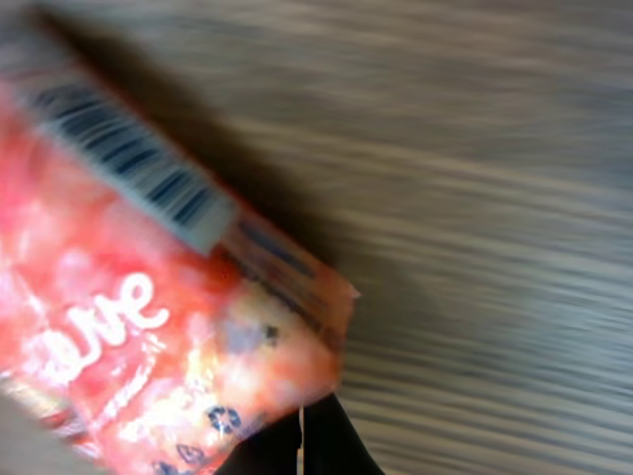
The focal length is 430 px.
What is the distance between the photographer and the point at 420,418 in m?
0.102

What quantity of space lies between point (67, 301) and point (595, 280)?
90mm

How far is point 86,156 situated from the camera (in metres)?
0.064

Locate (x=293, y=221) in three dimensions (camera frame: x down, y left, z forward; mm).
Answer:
(-3, 4, 81)

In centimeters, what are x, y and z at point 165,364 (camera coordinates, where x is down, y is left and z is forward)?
(2.1, 2.5, 6.9)

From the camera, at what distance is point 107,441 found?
75mm

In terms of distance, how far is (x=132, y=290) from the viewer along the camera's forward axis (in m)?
0.067

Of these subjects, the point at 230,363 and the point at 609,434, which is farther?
the point at 609,434

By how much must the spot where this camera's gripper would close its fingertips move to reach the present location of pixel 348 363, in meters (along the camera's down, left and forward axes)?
(-0.006, -0.011, 0.002)

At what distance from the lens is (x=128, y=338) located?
69 mm

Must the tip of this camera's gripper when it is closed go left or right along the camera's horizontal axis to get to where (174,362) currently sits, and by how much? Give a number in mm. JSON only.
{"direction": "left", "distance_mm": 19}

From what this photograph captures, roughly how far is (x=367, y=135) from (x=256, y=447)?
0.051 meters

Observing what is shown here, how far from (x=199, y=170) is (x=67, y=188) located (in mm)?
21

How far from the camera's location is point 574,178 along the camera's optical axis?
0.226 ft

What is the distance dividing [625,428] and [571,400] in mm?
14

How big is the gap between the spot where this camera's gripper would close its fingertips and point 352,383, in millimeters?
13

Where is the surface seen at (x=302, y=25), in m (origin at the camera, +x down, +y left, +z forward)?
(-0.032, 0.002, 0.064)

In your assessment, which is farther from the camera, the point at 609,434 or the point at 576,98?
the point at 609,434

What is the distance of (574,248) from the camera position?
75mm

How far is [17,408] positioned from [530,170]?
158 millimetres

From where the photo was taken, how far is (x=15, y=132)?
0.207ft

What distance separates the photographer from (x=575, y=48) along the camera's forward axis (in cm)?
6.0
